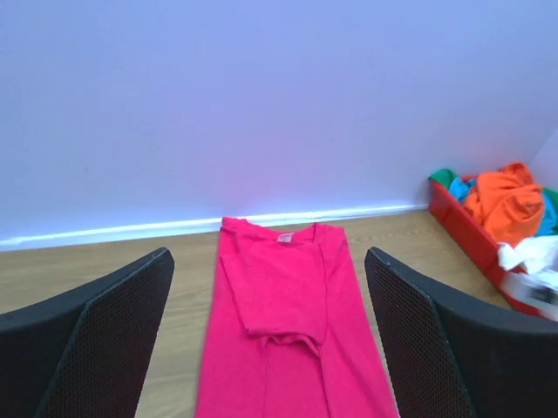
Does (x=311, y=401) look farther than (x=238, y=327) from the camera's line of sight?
No

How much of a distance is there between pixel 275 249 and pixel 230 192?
0.450 ft

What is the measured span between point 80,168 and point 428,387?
0.58 meters

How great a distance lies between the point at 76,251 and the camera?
569 mm

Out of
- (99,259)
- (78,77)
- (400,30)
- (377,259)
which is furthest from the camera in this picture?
(99,259)

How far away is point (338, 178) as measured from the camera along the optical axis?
0.70m

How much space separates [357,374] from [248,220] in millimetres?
345

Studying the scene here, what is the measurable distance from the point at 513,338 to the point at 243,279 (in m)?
0.54

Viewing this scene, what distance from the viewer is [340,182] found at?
71.1cm

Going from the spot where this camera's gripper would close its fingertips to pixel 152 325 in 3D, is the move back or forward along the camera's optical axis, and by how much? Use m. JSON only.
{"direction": "back", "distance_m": 0.023}

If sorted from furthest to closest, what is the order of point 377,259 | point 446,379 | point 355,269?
point 355,269, point 377,259, point 446,379

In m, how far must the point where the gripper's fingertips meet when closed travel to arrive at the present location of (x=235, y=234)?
0.49

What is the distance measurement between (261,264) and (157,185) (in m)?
0.23

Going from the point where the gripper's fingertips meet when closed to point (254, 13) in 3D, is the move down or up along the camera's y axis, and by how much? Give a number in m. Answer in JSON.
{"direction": "up", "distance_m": 0.282}

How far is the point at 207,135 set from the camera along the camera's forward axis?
0.55 metres

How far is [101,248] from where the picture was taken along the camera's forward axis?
580mm

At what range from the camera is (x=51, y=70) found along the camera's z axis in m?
0.43

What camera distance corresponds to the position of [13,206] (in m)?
0.54

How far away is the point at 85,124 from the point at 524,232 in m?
0.84

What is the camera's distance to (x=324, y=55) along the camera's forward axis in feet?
1.68

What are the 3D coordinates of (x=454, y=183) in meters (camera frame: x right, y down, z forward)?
(0.388, -0.067, 0.759)

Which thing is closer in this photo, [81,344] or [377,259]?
[81,344]

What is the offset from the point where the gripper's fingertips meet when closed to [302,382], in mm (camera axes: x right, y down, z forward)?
(36, 215, 318)

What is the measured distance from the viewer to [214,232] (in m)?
0.65

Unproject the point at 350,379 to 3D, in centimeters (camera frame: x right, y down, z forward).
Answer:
(9.9, 23.5, 48.0)

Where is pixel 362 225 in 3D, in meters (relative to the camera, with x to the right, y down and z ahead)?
(0.174, 0.028, 0.736)

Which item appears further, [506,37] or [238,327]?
[506,37]
